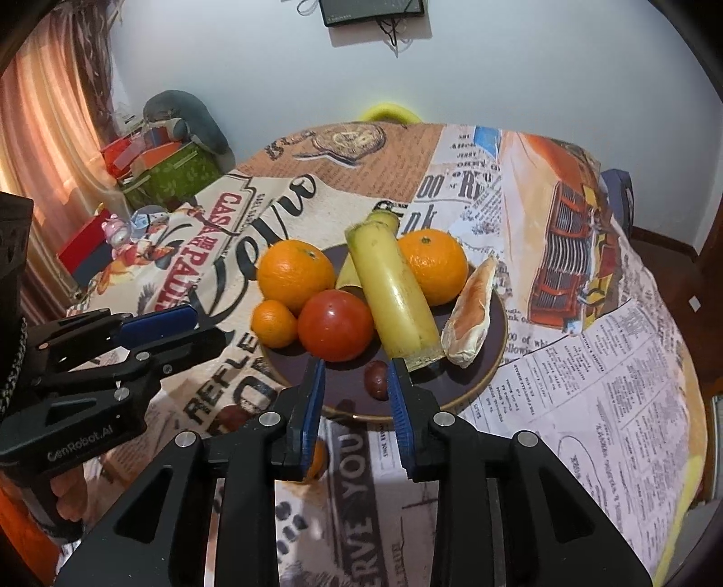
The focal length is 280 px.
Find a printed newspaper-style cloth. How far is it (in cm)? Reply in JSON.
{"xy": [588, 361], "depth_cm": 15.4}
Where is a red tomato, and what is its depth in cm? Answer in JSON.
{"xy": [335, 325], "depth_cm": 17.0}
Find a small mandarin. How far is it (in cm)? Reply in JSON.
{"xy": [274, 324], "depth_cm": 17.5}
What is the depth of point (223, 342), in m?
0.136
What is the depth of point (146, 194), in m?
1.068
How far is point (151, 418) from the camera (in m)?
0.180
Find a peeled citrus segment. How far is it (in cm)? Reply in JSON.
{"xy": [470, 314], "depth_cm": 16.8}
